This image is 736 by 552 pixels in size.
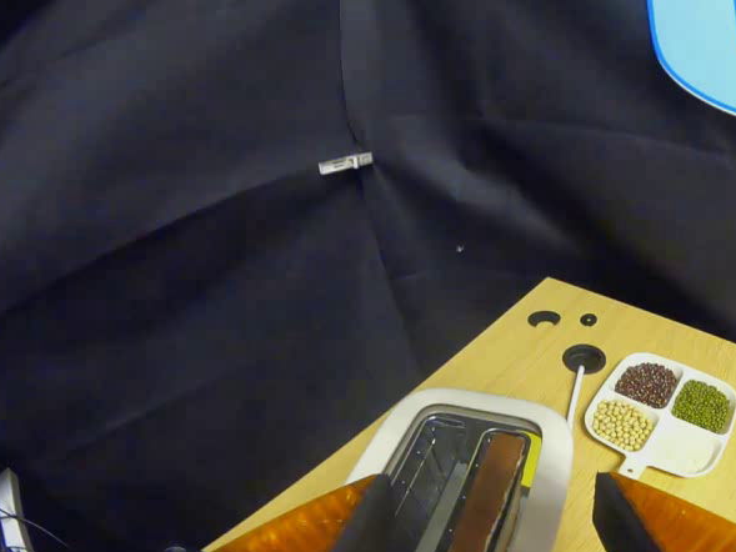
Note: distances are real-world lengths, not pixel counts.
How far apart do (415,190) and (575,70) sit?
1.251 feet

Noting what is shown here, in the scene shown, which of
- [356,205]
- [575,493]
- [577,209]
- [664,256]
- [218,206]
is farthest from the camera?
[356,205]

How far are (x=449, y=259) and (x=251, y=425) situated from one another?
1.713 ft

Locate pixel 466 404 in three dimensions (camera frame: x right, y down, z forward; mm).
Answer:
(59, 92, 239)

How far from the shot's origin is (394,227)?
0.80 metres

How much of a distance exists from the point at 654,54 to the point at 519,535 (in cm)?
57.1

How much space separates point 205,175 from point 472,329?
61.9 cm

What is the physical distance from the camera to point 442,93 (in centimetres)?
63.1

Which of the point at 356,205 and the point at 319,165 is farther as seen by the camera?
the point at 356,205

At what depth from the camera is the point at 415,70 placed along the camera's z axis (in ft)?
2.10

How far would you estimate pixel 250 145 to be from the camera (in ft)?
2.00

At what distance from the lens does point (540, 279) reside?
0.66 m

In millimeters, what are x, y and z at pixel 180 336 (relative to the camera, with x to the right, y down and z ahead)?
(-305, 94, 599)

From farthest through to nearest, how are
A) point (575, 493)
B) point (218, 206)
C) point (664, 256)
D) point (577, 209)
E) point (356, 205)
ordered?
point (356, 205) > point (218, 206) > point (577, 209) > point (664, 256) > point (575, 493)

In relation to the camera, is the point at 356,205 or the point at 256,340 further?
the point at 356,205

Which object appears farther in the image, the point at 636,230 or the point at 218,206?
the point at 218,206

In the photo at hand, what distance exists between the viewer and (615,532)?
0.09 metres

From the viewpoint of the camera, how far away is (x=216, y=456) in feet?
2.13

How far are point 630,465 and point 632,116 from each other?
18.81 inches

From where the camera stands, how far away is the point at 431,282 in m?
0.83

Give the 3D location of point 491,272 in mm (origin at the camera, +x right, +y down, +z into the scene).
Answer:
(230, -9, 743)

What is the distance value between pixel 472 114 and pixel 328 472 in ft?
2.03

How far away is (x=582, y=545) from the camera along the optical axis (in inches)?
9.36
